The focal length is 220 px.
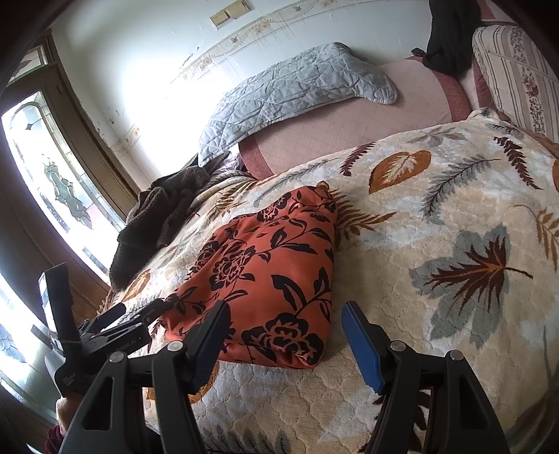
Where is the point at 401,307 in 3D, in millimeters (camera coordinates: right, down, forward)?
(119, 62, 187)

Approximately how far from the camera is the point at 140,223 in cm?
60.7

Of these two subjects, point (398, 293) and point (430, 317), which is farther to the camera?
point (398, 293)

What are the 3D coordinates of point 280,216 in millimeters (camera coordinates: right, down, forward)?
(-4, -46, 331)

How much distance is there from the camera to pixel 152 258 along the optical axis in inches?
24.93

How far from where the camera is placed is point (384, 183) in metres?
0.347

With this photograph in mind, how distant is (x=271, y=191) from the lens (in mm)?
541

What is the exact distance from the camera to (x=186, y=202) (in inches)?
27.82

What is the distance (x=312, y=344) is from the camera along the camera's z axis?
6.64 inches

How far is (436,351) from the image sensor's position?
13.6 centimetres

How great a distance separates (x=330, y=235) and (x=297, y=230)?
0.044 meters

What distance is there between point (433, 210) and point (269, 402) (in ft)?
1.047

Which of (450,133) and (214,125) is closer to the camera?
(450,133)

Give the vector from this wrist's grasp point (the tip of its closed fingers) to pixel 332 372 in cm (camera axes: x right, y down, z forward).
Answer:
(4.4, 8.1, 4.2)

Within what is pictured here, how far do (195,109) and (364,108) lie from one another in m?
0.798

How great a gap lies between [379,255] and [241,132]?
536 mm

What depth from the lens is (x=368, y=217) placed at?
30.8 centimetres

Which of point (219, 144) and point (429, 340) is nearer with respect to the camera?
point (429, 340)

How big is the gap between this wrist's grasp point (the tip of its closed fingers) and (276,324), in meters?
0.060

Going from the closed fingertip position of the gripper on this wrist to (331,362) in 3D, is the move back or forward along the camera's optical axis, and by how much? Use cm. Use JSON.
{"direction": "forward", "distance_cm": 5.0}

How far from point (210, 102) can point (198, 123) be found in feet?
0.444

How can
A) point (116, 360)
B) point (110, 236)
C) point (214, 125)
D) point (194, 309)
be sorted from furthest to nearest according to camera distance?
point (110, 236) > point (214, 125) > point (194, 309) > point (116, 360)

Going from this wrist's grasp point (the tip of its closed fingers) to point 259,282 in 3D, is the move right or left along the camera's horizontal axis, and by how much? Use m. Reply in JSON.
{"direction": "left", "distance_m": 0.026}

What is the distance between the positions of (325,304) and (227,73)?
997mm

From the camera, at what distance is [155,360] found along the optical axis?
0.064 m

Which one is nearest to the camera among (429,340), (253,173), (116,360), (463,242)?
(116,360)

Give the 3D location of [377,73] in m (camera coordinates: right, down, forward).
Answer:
(0.264, -0.482, 0.410)
